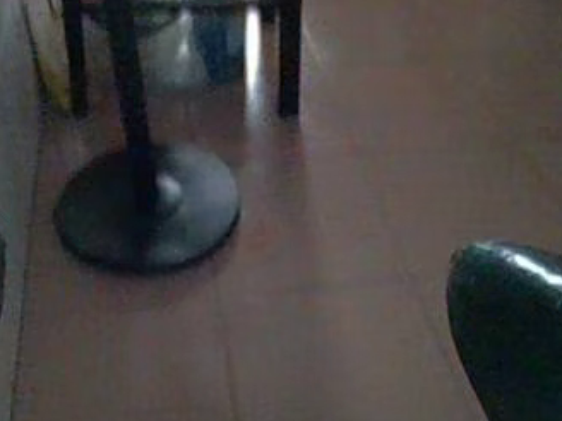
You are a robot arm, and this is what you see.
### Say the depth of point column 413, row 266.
Point column 413, row 266 sits about 38.8 inches away.

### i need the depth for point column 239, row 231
Somewhere near 39.6 inches.

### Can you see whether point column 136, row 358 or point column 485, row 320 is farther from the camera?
I'd go with point column 136, row 358.

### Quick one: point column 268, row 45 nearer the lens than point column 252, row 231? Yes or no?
no

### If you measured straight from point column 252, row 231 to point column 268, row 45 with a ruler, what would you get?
About 18.7 inches apart.

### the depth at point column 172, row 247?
Point column 172, row 247 sits about 37.1 inches away.

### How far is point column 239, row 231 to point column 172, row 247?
About 4.3 inches, straight-line.

